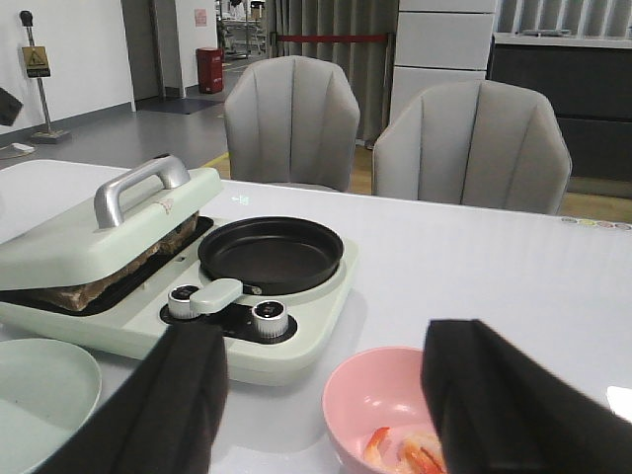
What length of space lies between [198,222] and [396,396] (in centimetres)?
36.1

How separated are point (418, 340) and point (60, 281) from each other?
0.361m

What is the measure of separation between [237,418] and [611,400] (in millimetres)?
346

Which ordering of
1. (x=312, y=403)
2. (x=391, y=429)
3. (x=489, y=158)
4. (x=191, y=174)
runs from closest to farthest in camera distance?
(x=391, y=429), (x=312, y=403), (x=191, y=174), (x=489, y=158)

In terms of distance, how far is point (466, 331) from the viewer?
95 millimetres

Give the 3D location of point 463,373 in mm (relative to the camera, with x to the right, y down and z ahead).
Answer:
(26, 25, 83)

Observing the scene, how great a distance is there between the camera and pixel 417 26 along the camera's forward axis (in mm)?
3025

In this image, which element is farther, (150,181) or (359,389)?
(150,181)

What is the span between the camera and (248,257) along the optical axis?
22.49 inches

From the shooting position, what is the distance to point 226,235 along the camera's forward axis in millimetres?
590

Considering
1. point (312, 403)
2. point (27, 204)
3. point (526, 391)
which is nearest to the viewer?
point (526, 391)

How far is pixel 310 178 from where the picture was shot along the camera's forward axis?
1.873 m

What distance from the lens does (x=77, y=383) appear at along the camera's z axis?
44.8 centimetres

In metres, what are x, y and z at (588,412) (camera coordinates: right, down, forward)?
(0.037, 0.025, 0.065)

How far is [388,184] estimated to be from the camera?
4.234ft

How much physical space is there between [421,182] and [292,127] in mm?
668

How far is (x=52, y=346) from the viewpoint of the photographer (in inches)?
18.56

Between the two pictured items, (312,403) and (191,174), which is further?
(191,174)

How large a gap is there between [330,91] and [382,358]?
4.768 feet

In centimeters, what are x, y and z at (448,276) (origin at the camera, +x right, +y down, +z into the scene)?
(18.4, 6.8, 66.1)

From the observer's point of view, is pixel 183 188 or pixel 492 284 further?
pixel 492 284

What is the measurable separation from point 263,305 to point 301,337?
45 mm

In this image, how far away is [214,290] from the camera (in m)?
0.429
